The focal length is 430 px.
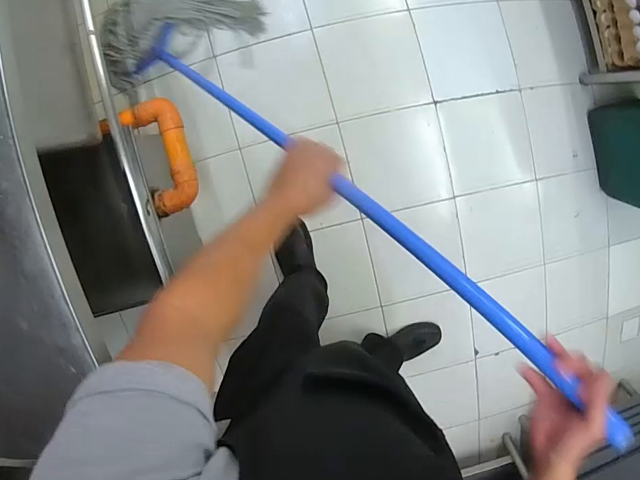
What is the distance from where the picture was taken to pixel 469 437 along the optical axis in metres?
1.56

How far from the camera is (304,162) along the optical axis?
0.64m

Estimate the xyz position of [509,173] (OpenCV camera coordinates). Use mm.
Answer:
(620, -228, 1286)

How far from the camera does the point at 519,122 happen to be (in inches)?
49.38

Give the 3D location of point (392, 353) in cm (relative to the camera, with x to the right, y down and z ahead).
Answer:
(24.3, 37.5, 136.6)

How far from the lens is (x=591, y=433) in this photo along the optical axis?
376mm

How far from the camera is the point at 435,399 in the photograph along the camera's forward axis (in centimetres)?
141.8

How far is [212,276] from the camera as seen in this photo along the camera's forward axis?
0.42 meters

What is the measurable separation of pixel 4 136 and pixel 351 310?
1.15 meters

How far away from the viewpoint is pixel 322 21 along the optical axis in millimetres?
1177

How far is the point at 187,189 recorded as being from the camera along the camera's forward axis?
938mm

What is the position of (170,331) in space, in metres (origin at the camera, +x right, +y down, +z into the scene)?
(-0.141, 0.085, 0.377)

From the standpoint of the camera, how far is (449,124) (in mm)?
1255
